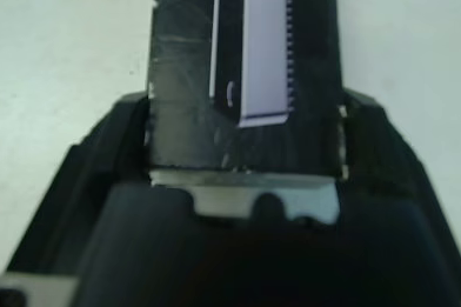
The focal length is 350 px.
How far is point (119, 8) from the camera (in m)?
0.159
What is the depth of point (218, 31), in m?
0.107
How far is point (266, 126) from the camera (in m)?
0.098
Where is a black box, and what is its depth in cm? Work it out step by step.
Location: (246, 77)
Edges: (153, 16), (335, 14)
Apparent size = √((335 − 153)² + (16 − 14)²) = 182 px
True size ≈ 5.8 cm
Distance = focal length × true size / apparent size = 350 × 5.8 / 182 = 11.2 cm
